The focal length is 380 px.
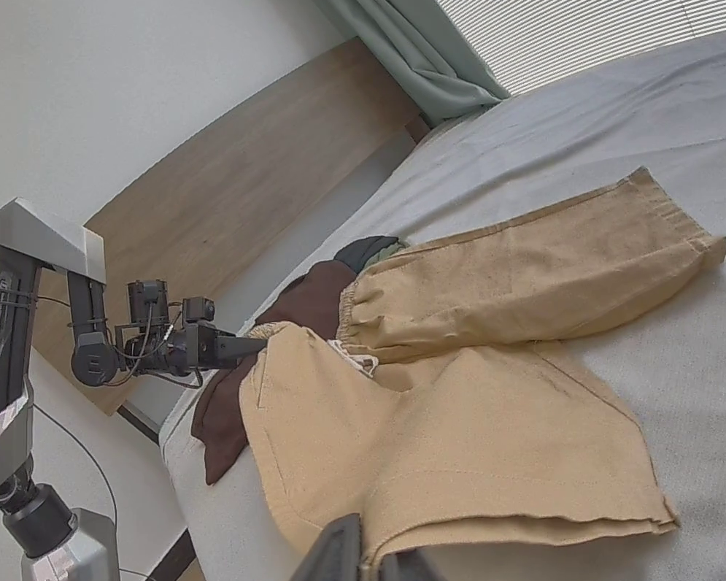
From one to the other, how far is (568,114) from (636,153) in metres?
0.343

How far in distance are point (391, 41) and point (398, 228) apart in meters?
0.857

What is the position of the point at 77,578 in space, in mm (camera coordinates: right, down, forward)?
(-328, 319, 294)

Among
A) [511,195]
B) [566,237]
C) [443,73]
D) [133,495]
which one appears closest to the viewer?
[566,237]

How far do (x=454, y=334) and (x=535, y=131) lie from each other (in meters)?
0.631

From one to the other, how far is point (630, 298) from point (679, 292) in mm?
48

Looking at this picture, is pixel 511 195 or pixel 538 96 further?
pixel 538 96

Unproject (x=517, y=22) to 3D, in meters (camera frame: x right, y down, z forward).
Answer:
(0.493, -0.872, 1.043)

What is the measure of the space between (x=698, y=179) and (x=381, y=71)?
128.5 cm

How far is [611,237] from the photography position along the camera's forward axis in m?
0.369

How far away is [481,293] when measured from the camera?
1.462ft

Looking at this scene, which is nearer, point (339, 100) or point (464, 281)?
point (464, 281)

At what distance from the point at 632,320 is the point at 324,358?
0.294 m

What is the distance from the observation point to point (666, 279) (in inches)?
10.28

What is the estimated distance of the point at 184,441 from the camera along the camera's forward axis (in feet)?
2.296

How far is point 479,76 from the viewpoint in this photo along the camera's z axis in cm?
118.7

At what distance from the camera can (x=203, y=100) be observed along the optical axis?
1054 millimetres

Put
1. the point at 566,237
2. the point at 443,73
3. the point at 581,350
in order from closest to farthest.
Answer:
1. the point at 581,350
2. the point at 566,237
3. the point at 443,73

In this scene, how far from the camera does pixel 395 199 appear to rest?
1.000 metres

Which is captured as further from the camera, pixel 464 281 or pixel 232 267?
pixel 232 267

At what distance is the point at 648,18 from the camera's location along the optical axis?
2.617 ft

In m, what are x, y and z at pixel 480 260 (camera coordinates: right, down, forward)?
(0.156, -0.041, 0.494)

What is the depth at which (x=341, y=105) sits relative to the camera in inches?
50.00
